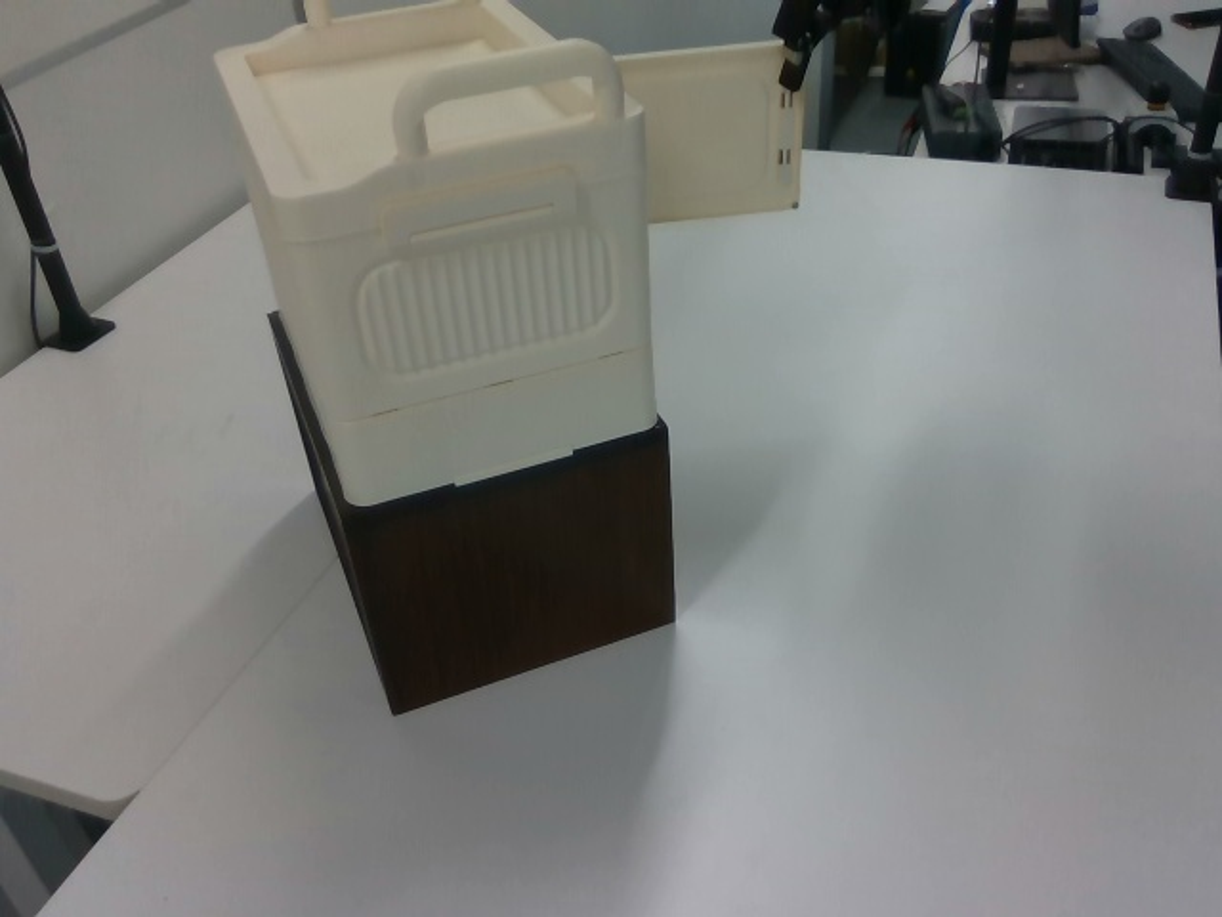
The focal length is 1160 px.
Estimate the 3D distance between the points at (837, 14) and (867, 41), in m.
0.088
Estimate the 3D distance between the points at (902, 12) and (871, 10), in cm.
4.5
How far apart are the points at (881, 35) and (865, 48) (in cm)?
1.9
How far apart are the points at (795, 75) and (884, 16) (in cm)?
9.9
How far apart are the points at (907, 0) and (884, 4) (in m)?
0.040
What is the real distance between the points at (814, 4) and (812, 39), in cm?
3.4
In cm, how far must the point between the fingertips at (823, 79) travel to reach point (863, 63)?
4.6
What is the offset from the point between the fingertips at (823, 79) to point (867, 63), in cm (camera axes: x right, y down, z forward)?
4.3, -1.7, 1.0
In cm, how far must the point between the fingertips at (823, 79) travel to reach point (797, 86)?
5.0
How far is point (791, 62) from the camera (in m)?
1.022
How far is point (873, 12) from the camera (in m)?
1.046
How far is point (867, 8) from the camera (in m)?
1.027
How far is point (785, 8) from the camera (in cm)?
98.9
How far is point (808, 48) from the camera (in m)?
1.009
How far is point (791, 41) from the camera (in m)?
0.993
